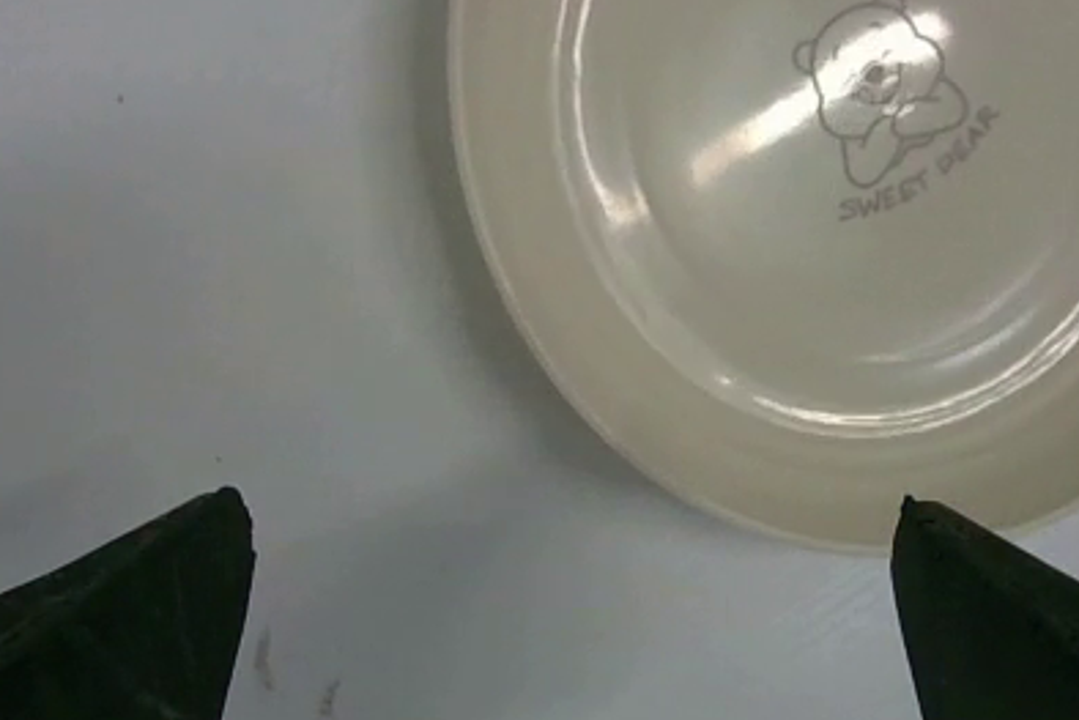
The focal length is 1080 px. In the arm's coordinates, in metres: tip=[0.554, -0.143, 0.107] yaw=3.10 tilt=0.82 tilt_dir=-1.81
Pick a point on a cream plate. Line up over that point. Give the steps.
Cream plate: at (894, 61)
Going straight down, the gripper lands at: (515, 449)
Error right in the image ≈ 0.085 m
Error up in the image ≈ 0.084 m
Image right, in the arm's axes = (cos(yaw), sin(yaw)) = (cos(3.10), sin(3.10)) = (-0.999, 0.042)
Image up, in the arm's axes = (-sin(yaw), cos(yaw)) = (-0.042, -0.999)
Move = error right * image right + error up * image up = 0.085 * (-0.999, 0.042) + 0.084 * (-0.042, -0.999) = (-0.088, -0.080) m
New position = tip + move = (0.554, -0.143) + (-0.088, -0.080) = (0.466, -0.223) m
Length of the move = sqrt((-0.088)^2 + (-0.080)^2) = 0.119 m
Lined up before the move (within 0.02 m)? 0.119 >= 0.02, so no
